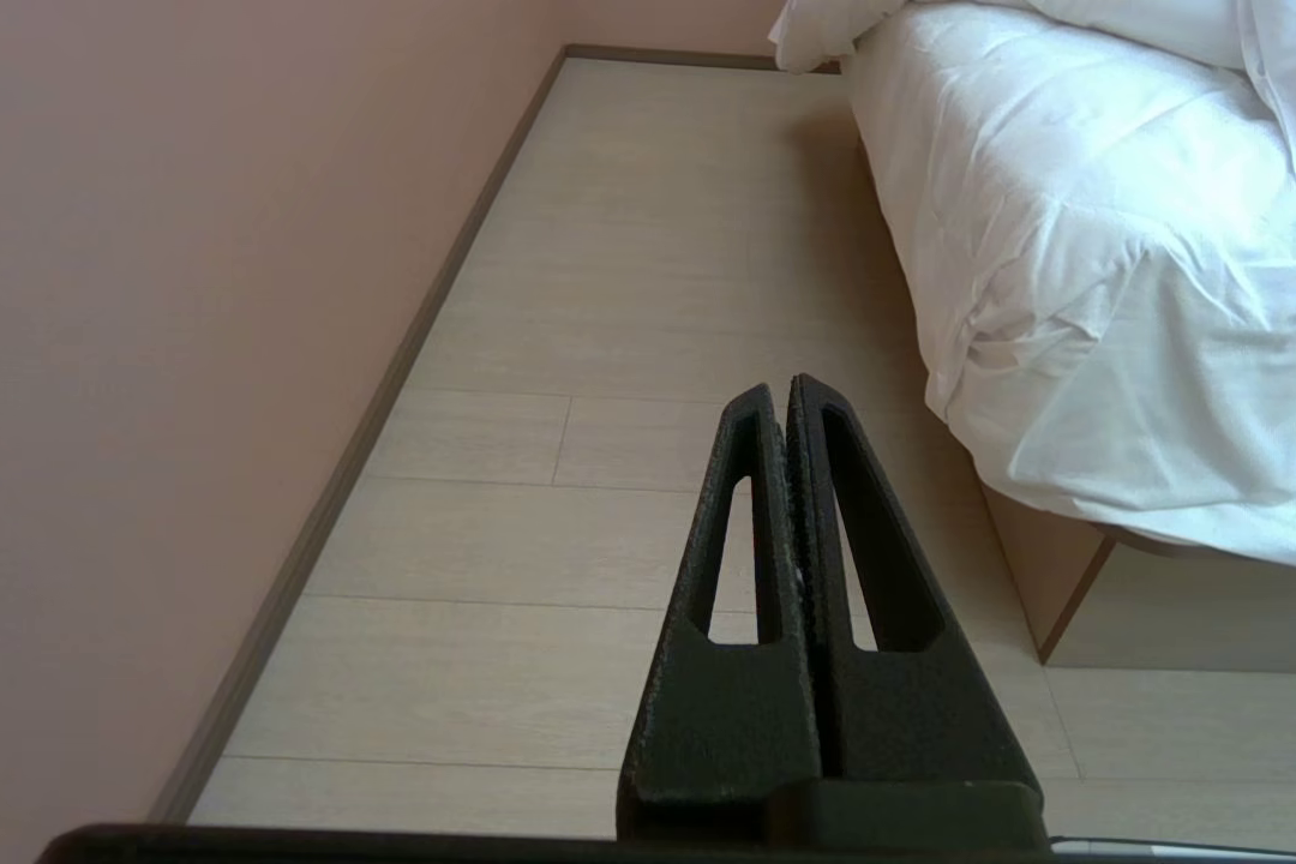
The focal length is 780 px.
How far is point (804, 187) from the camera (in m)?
1.863
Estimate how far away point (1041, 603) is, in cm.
88.5
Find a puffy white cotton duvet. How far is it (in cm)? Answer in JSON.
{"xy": [1206, 361], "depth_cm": 56.4}
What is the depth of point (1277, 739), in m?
0.837
